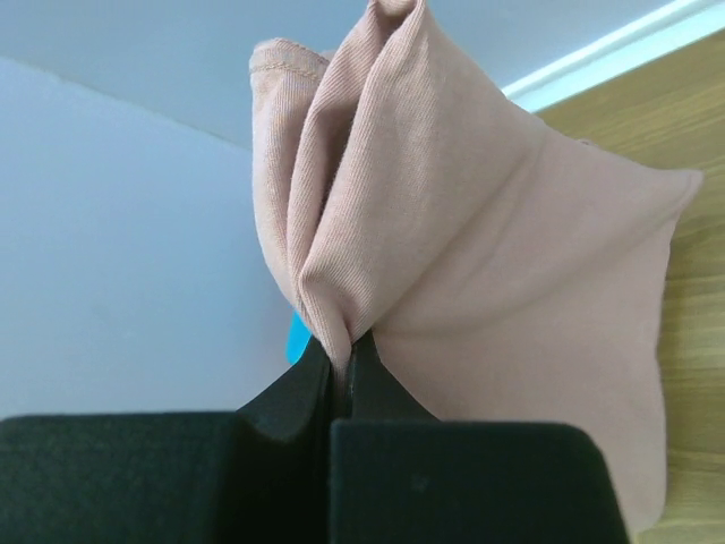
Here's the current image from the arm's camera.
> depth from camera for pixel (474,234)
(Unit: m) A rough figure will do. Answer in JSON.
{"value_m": 0.15}
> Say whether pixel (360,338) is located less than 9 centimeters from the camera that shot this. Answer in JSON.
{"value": false}
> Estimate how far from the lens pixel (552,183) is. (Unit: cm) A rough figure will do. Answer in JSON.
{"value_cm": 17}
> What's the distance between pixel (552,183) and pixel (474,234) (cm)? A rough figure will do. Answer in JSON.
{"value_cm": 4}
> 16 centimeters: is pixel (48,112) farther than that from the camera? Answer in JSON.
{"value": true}
